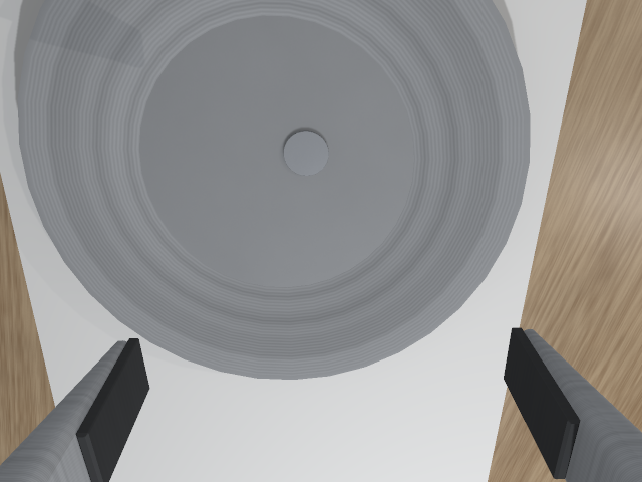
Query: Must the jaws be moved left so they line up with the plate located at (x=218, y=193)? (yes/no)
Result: yes
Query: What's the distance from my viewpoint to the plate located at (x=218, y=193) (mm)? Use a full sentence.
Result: In camera coordinates, the plate located at (x=218, y=193) has a depth of 276 mm.
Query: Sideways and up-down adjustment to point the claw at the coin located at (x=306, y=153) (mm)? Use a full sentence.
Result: Centering the claw on the coin located at (x=306, y=153) means moving it 7 mm to the left and 3 mm up.
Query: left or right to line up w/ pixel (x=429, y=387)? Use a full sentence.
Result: The lateral correction needed for pixel (x=429, y=387) is to the right.
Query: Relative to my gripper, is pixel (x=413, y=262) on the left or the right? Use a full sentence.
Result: Aligning the TCP with pixel (x=413, y=262) requires a shift to the right.
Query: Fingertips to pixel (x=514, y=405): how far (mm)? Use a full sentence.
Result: From the fingertips, the distance to pixel (x=514, y=405) comes to 266 mm.
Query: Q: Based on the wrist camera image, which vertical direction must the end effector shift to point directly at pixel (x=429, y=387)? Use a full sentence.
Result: In this camera frame, the fingers aim at pixel (x=429, y=387) once they move down.
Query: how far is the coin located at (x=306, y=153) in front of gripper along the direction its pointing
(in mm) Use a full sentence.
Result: Only counting the approach direction, the coin located at (x=306, y=153) is forward of the fingertip plane by 167 mm.
